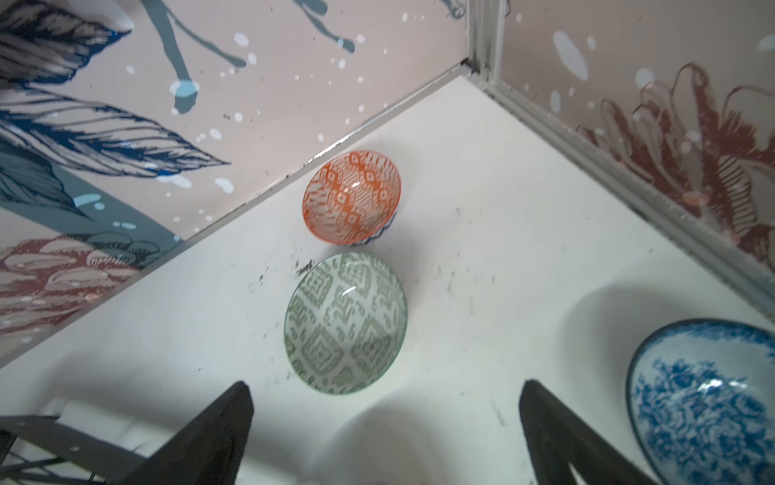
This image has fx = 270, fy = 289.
(1) After spinning the image half a turn, is the blue geometric bowl located at [700, 374] on the left-hand side?
Solution: Yes
(2) Which way should the blue geometric bowl located at [700, 374] be pushed to move it toward the nearest side edge of the photo, left or right?
Solution: Right
